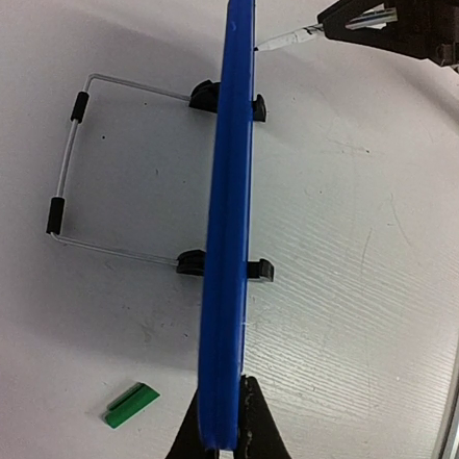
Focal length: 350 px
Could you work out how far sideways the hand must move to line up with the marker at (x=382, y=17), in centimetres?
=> 10.7 cm right.
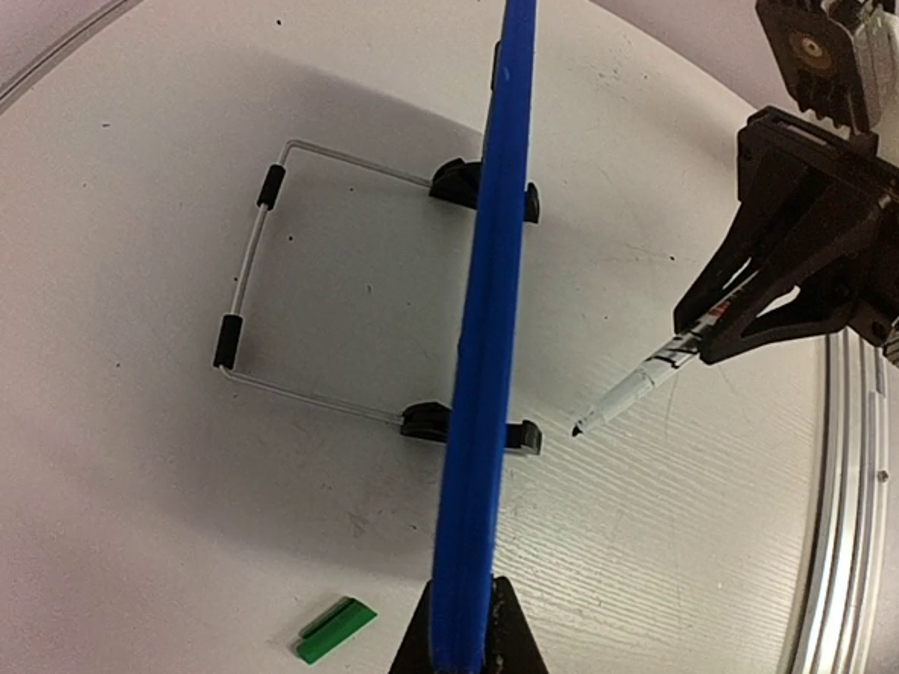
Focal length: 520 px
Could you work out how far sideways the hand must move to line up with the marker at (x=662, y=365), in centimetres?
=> 6.3 cm right.
